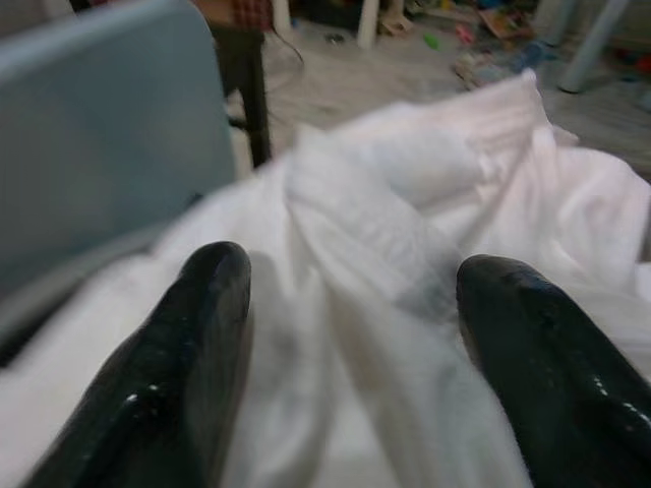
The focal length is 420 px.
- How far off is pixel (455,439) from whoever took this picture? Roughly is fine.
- Around 0.07 m.
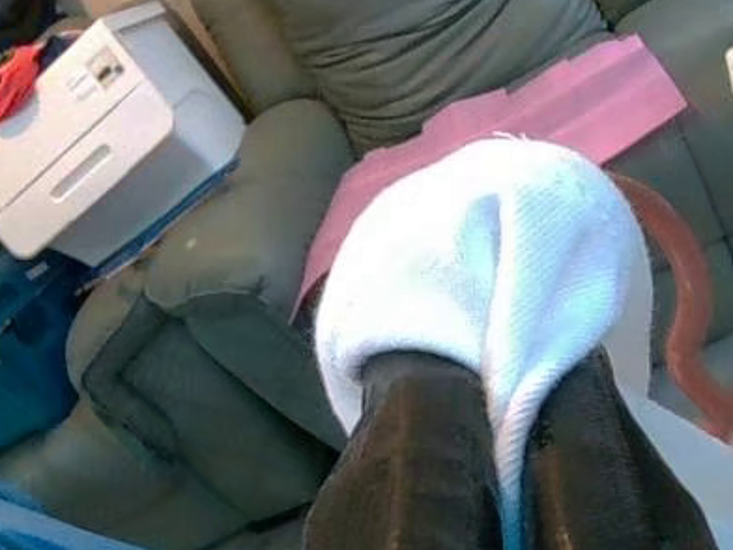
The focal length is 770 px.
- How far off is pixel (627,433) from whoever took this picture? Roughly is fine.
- Around 0.07 m.
